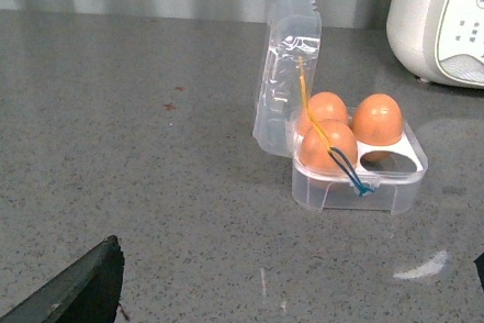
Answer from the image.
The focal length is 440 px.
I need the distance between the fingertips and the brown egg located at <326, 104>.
256 millimetres.
